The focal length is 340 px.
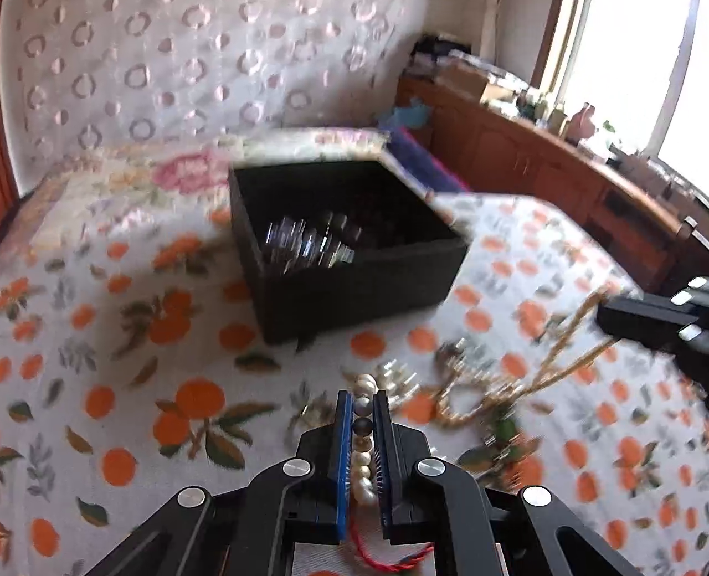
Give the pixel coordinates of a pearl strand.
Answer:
[364, 461]

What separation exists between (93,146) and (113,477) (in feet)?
6.846

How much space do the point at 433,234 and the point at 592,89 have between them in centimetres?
195.7

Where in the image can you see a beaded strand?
(554, 377)

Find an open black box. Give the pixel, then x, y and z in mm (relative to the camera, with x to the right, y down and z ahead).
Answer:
(353, 294), at (-1, 4, 185)

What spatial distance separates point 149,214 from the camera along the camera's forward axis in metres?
0.742

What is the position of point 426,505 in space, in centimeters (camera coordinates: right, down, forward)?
(1.6, 5.0, 6.6)

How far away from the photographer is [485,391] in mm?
188

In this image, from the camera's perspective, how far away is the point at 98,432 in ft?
0.425

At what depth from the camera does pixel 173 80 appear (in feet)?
4.616

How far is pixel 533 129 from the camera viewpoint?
49.20 inches

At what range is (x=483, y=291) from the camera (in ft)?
0.842

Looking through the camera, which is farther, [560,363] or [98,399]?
[560,363]

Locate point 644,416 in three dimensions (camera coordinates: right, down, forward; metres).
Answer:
(0.233, 0.097, 0.184)

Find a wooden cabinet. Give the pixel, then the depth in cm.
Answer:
(558,173), 117.5 cm

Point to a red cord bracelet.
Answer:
[380, 555]

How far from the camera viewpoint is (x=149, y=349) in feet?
0.567

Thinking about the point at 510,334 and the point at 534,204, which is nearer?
the point at 510,334

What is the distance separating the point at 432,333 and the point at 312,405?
9.3 cm

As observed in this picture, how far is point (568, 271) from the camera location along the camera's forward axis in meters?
0.309

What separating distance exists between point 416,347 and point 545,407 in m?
0.095

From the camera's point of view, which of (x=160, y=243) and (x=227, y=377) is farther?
(x=160, y=243)
